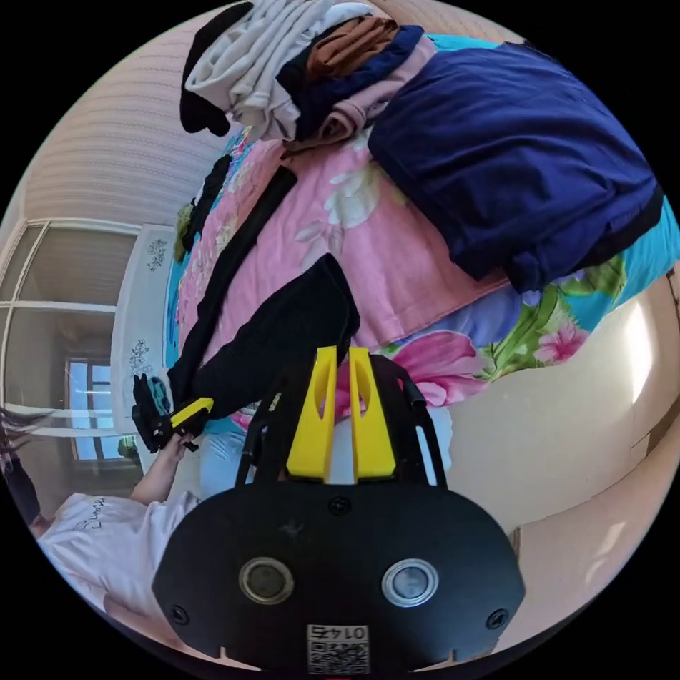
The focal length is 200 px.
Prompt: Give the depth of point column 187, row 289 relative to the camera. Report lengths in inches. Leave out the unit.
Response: 29.1

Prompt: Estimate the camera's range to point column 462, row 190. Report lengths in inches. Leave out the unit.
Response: 3.7

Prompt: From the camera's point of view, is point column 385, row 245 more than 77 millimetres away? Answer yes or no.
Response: yes

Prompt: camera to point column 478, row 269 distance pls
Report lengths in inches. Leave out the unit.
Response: 4.0

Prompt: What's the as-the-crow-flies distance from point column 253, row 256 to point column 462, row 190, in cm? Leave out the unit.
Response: 32.7

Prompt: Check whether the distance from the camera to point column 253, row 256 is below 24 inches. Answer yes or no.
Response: yes

